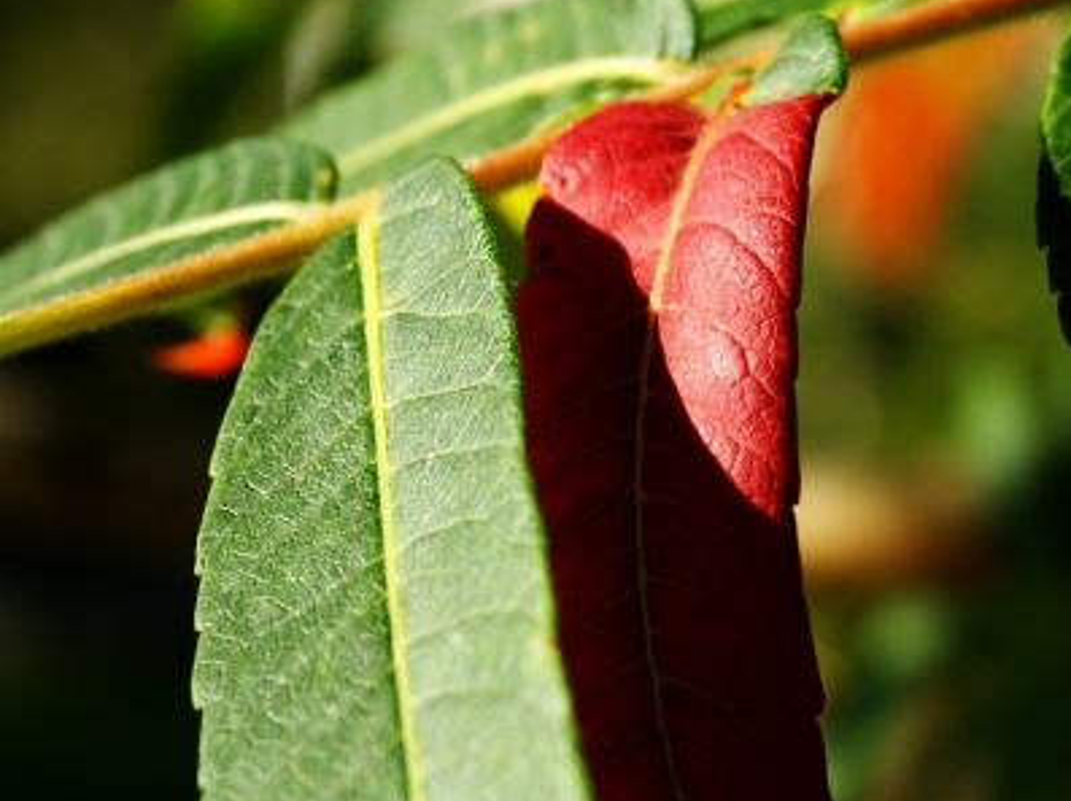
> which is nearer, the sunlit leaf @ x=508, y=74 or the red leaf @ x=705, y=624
the red leaf
